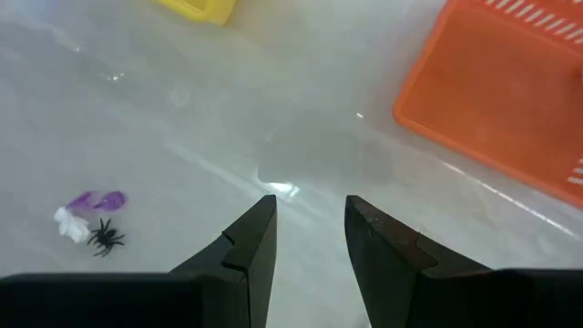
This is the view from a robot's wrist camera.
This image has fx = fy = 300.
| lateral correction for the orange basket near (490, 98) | Right. |
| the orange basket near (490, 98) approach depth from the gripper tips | 12 cm. |
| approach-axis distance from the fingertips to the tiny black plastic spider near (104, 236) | 12 cm. |
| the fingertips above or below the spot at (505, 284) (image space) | Above. |
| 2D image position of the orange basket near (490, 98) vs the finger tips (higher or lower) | Higher. |
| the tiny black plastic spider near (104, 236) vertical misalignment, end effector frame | 9 cm down. |
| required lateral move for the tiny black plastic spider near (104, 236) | Left. |
